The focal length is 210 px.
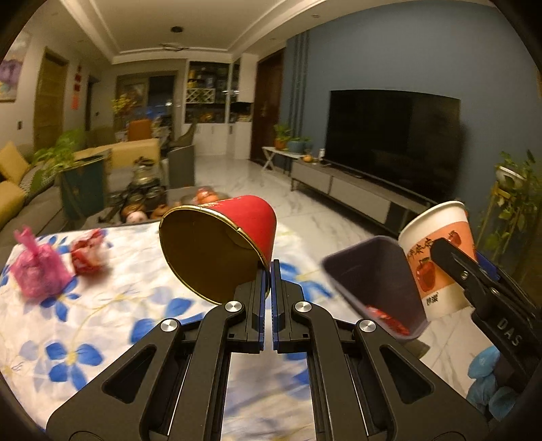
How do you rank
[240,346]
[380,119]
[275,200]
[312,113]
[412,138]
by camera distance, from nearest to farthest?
[240,346] < [412,138] < [380,119] < [275,200] < [312,113]

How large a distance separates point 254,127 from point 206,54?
218.4 centimetres

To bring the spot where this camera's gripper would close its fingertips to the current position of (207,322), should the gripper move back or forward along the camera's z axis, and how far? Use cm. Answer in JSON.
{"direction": "back", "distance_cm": 6.3}

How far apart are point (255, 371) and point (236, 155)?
444.0 centimetres

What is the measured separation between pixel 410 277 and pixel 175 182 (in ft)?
6.464

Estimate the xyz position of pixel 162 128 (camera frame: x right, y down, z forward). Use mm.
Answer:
(-1729, -1431, 2805)

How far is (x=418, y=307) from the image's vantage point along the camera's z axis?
0.350 meters

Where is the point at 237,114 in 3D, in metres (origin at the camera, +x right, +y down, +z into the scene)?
(-0.708, -2.275, 4.134)

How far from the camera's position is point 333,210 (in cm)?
203.1

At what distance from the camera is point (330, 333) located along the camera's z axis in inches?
2.47

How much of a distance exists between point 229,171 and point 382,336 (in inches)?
131.73

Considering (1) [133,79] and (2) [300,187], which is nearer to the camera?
(2) [300,187]

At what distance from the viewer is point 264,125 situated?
3.719m

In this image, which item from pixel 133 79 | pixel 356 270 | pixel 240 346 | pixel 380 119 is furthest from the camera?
pixel 133 79

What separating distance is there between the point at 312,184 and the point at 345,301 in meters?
1.929

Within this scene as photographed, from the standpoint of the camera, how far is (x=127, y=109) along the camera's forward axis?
247.7 centimetres

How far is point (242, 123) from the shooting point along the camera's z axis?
13.288ft

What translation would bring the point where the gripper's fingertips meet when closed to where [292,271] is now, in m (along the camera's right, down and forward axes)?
(0.034, 0.045, 0.168)

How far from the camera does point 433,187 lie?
1180 millimetres

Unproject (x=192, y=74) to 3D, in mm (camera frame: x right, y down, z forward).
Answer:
(-1739, -3240, 3625)

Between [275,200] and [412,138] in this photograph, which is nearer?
[412,138]

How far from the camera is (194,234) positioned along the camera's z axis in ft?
0.478

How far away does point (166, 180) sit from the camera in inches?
71.64

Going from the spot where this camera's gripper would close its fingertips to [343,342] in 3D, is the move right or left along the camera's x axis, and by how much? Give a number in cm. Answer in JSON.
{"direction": "right", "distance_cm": 2.8}

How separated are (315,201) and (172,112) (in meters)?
3.830

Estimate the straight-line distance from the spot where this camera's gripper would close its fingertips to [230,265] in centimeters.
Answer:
3.9

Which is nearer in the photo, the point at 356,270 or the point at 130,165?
the point at 356,270
